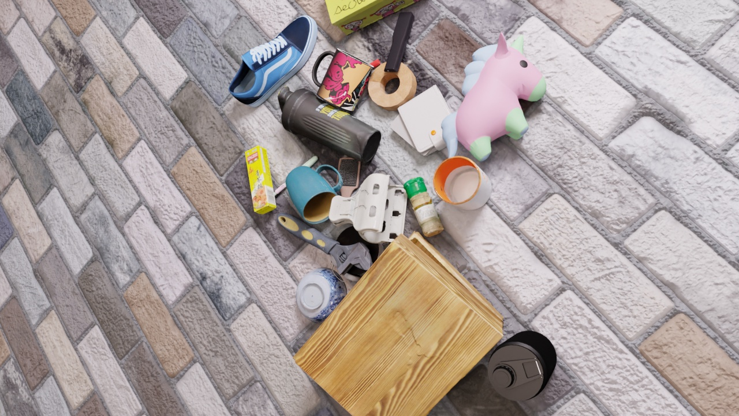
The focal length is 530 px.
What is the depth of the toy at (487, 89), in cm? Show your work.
Opposite edges: (523, 39), (470, 152)
Actual span across the view ~ 22.0 cm
Apparent span = sqrt((523 - 470)**2 + (152 - 39)**2) = 125 px
Depth = focal length * actual span / apparent span = 530 * 22.0 / 125 = 93.3 cm
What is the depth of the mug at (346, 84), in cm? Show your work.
Opposite edges: (351, 54), (327, 102)
Actual span across the view ~ 10.8 cm
Apparent span = sqrt((351 - 327)**2 + (102 - 54)**2) = 54 px
Depth = focal length * actual span / apparent span = 530 * 10.8 / 54 = 106.0 cm
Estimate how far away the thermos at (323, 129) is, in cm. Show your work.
Opposite edges: (277, 97), (380, 141)
Actual span across the view ~ 22.8 cm
Apparent span = sqrt((380 - 277)**2 + (141 - 97)**2) = 112 px
Depth = focal length * actual span / apparent span = 530 * 22.8 / 112 = 107.9 cm
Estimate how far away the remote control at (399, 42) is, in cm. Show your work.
Opposite edges: (407, 11), (391, 72)
Actual span across the view ~ 12.4 cm
Apparent span = sqrt((407 - 391)**2 + (72 - 11)**2) = 63 px
Depth = focal length * actual span / apparent span = 530 * 12.4 / 63 = 104.3 cm
